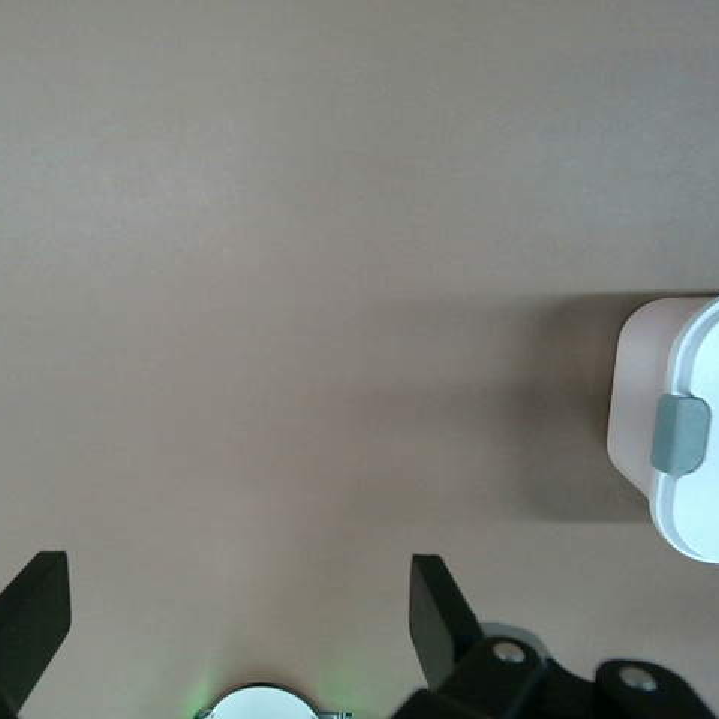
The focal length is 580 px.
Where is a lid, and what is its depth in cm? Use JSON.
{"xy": [701, 427], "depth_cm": 46.1}
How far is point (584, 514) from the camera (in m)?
0.651
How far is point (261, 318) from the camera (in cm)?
61.9
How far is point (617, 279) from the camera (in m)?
0.595
